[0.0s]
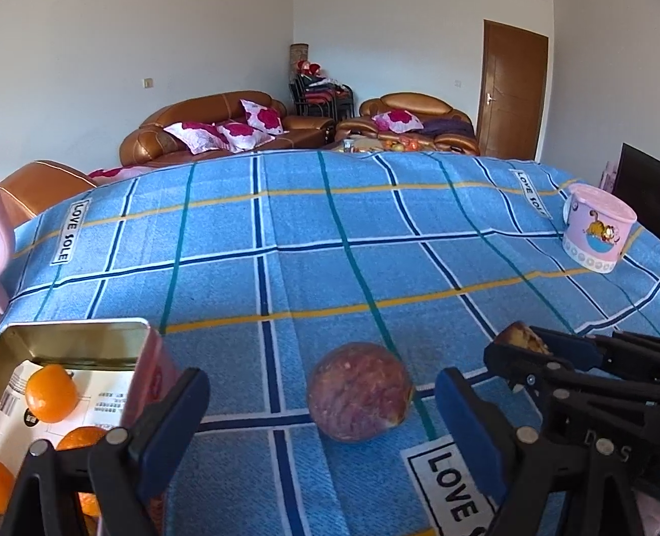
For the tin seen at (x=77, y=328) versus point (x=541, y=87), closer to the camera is the tin seen at (x=77, y=328).
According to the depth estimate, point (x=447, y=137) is 2837 millimeters from the camera.
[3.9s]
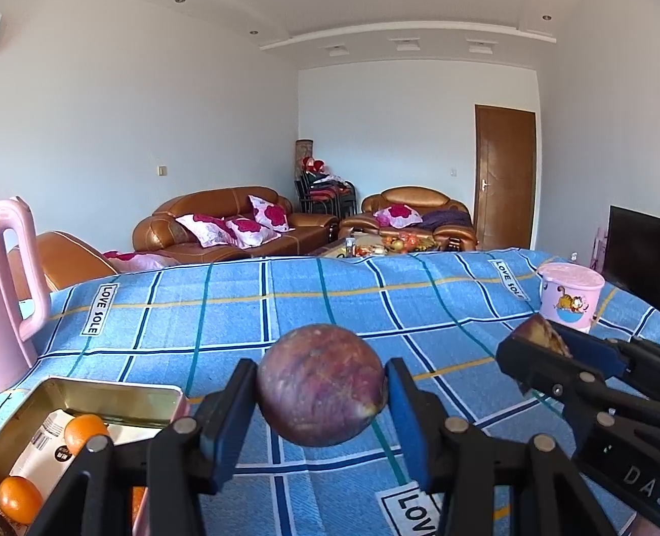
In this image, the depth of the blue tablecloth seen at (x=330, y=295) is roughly 393 millimeters.
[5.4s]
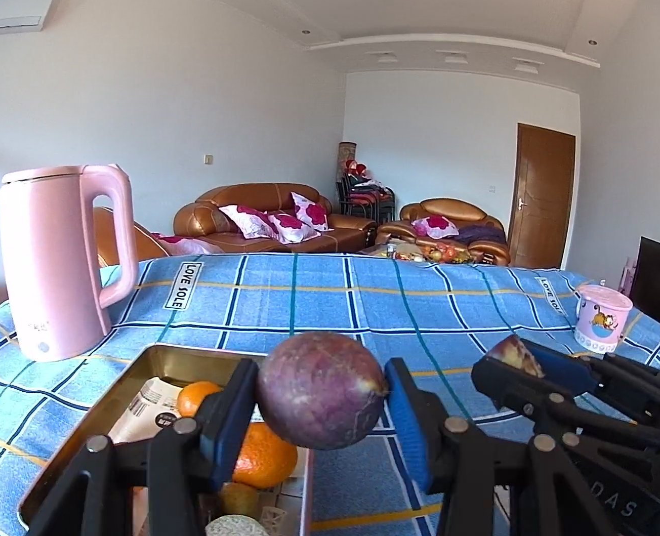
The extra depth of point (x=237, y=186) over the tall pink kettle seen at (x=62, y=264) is 2464 millimeters.
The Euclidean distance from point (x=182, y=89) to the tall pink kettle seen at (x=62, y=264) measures 2585 millimeters.
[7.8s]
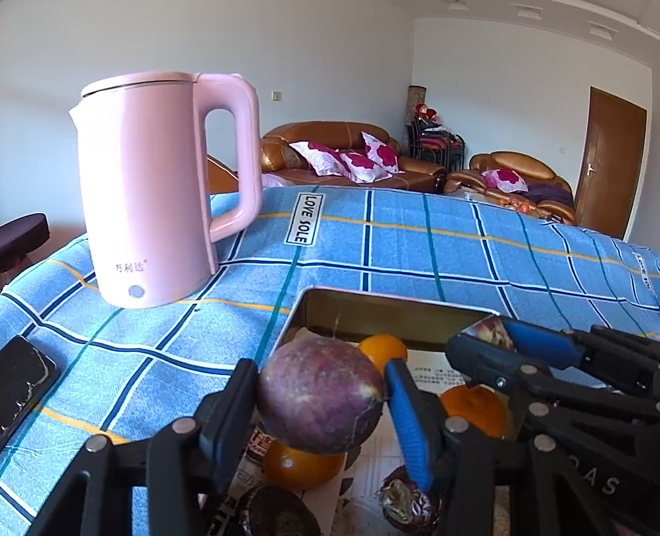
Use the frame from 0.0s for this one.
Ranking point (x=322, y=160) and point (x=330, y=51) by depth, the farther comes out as point (x=330, y=51).
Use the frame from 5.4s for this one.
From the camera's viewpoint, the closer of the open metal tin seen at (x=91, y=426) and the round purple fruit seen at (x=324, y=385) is the round purple fruit.
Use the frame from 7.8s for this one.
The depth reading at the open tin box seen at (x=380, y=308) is 218 millimeters.
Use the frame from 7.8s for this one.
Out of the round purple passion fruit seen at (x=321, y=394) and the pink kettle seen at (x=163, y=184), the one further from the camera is the pink kettle.
